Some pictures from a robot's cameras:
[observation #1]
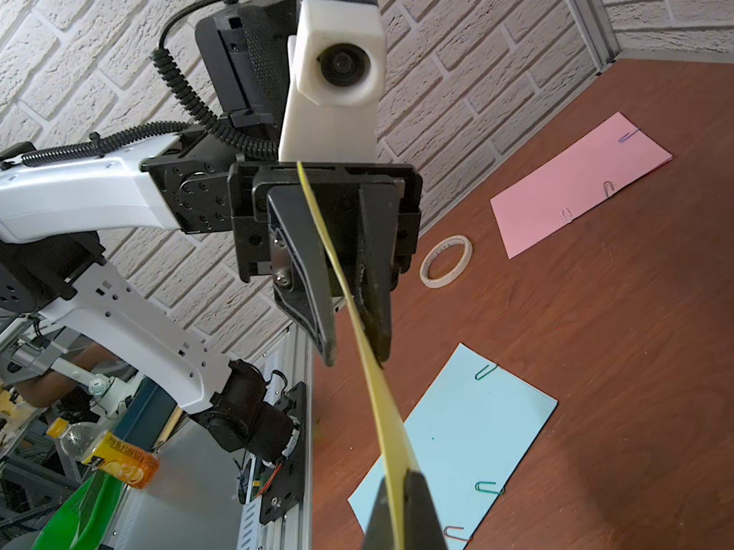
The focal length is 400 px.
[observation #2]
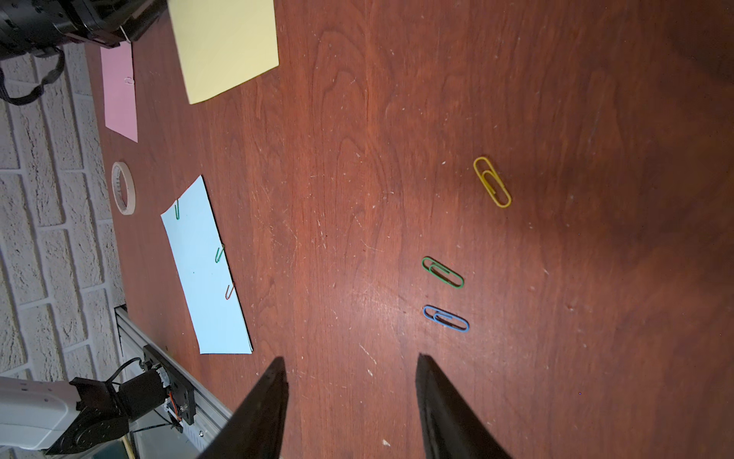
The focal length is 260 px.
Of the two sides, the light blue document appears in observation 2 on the left.
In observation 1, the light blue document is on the right.
